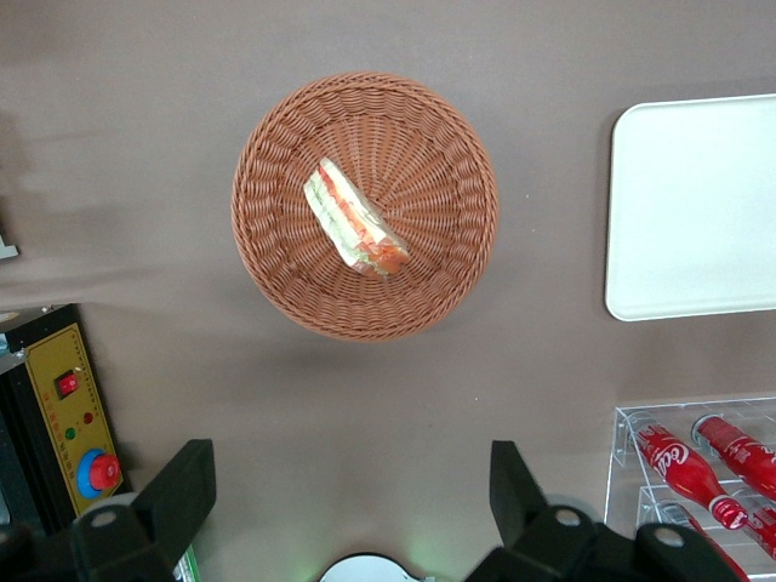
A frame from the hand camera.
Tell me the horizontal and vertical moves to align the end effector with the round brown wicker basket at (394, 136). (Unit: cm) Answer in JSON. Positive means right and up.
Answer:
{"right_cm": 1.8, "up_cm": 17.2}
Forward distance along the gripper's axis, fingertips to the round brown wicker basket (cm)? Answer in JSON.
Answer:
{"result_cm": 40.9}
